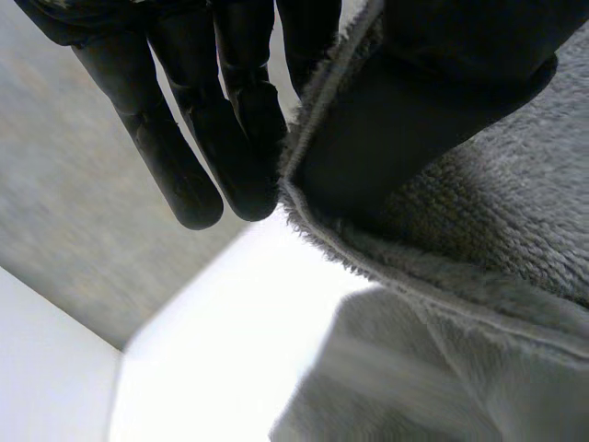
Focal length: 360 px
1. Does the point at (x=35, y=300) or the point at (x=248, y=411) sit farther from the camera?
It's the point at (x=35, y=300).
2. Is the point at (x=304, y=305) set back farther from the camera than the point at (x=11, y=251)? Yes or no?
No
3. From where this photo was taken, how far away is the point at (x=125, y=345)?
Around 71.2 cm.
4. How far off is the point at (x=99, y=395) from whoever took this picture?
56.4 cm.
